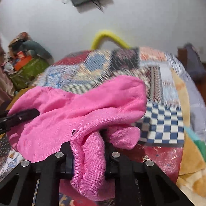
measured depth of the patchwork bedspread at (166, 121) (m) = 0.194
the garment at (81, 110) distance to camera (m) = 0.150
farther from camera (point (61, 38) vs point (44, 165)) = point (61, 38)
more remote of point (131, 65) and point (66, 159) = point (131, 65)
direct distance the patchwork bedspread at (166, 121)–the garment at (81, 110) (m) = 0.165
deeper object, point (95, 29) vs point (38, 169) = point (95, 29)
